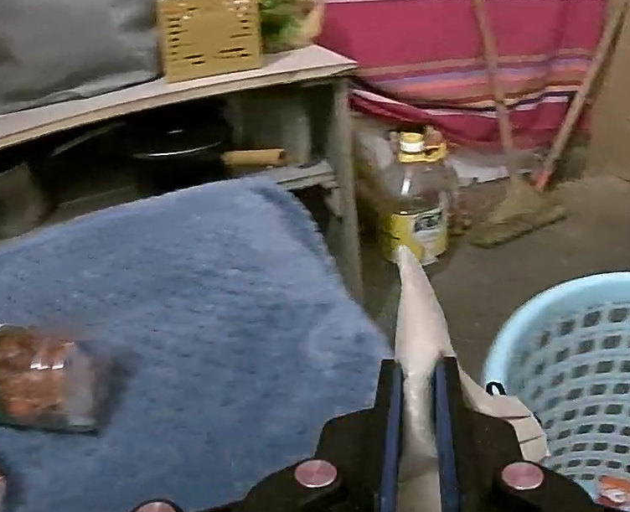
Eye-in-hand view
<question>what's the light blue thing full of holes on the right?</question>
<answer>it's a plastic basket.</answer>
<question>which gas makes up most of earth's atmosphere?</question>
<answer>nitrogen</answer>
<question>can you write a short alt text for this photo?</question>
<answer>a two-jawed gripper holding a pale item in a cluttered room.</answer>
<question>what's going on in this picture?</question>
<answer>a gripper is holding a pale, pointed item beside a fuzzy blue surface, with a plastic basket, a shelf, a big bottle and a broom around it.</answer>
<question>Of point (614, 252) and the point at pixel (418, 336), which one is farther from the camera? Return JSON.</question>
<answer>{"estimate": "point (614, 252)"}</answer>
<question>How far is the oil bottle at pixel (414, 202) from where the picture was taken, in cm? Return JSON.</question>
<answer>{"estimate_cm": 111.2}</answer>
